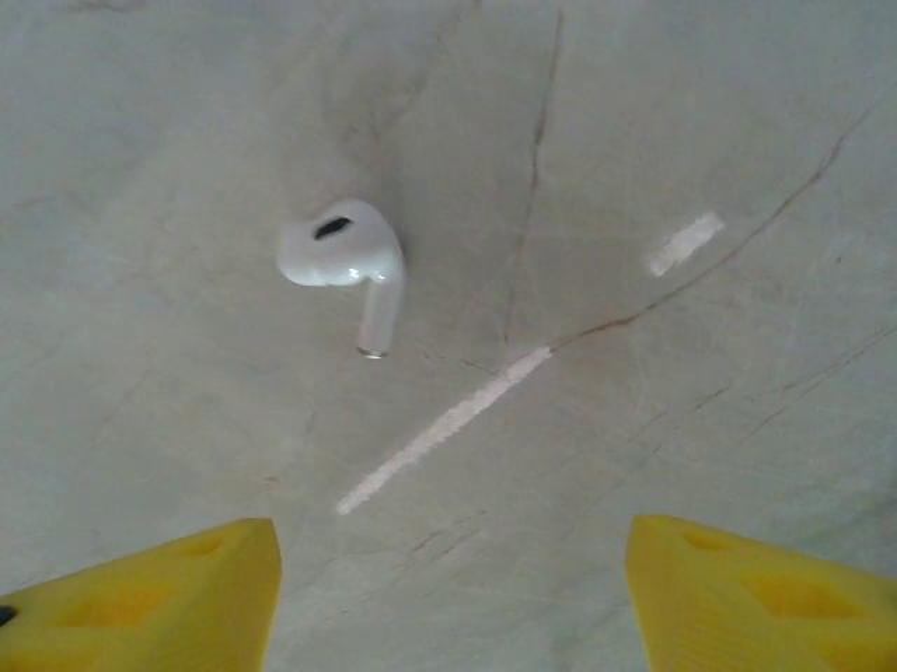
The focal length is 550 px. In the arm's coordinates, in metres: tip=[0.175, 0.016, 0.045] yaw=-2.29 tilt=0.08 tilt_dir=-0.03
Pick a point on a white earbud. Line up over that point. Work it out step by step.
White earbud: pixel (346, 245)
Where the gripper would land: (457, 427)
Offset right in the picture ≈ -0.020 m
Offset up in the picture ≈ 0.045 m
Picture right, in the arm's axes = (cos(yaw), sin(yaw)) = (cos(-2.29), sin(-2.29)) = (-0.659, -0.752)
Picture up, in the arm's axes = (-sin(yaw), cos(yaw)) = (0.752, -0.659)
Move = offset right × picture right + offset up × picture up = -0.020 × (-0.659, -0.752) + 0.045 × (0.752, -0.659) = (0.047, -0.015) m
New position = tip + move = (0.175, 0.016) + (0.047, -0.015) = (0.222, 0.001) m
Length of the move = √(0.047² + (-0.015)²) = 0.049 m
Already lined up (within 0.02 m)? 0.049 ≥ 0.02, so no
